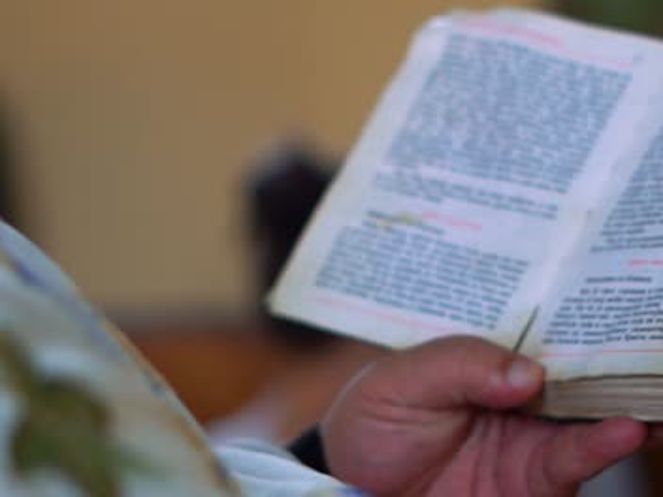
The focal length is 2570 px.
<question>How broad is the book page near <469, 177> (metres)?</question>
<answer>approx. 0.091m</answer>
<question>Along the viewing direction, how far away is the book page near <469, 177> (metres)?</question>
<answer>approx. 0.986m</answer>
